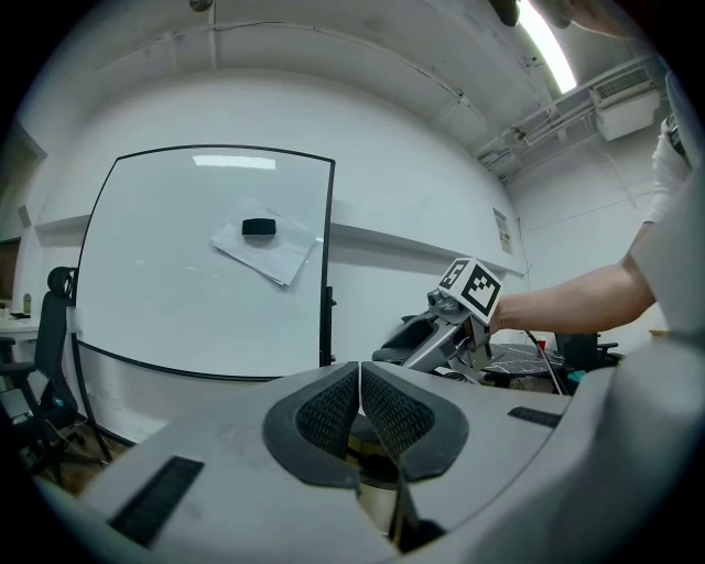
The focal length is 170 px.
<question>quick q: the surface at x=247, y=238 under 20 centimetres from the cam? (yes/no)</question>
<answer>No</answer>
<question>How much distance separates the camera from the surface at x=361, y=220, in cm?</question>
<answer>82.7 centimetres</answer>
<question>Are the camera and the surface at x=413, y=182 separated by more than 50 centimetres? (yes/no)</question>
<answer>Yes</answer>
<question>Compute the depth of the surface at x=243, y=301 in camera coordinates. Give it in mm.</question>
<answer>459 millimetres</answer>
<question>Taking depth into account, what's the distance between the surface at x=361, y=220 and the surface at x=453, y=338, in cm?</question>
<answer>75.2 centimetres</answer>
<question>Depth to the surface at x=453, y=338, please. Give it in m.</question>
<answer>0.190 metres</answer>
